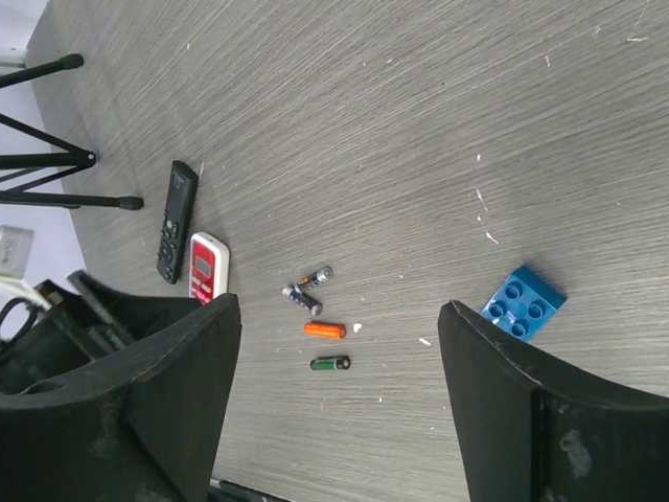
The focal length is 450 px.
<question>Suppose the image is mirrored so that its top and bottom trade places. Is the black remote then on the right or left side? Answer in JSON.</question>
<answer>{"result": "left"}</answer>
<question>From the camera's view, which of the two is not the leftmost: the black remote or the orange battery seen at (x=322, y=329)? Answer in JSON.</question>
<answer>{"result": "the orange battery"}</answer>
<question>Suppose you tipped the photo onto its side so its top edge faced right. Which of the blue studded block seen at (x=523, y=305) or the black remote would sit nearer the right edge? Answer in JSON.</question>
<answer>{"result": "the black remote"}</answer>
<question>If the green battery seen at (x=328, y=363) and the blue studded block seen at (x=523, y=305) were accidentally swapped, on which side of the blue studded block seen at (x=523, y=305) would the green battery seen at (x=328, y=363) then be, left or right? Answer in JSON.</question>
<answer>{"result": "right"}</answer>
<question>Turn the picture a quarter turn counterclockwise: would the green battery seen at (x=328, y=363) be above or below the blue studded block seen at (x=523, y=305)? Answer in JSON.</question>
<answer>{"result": "below"}</answer>
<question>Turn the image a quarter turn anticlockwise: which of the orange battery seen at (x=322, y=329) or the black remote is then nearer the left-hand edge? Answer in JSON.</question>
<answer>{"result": "the black remote"}</answer>
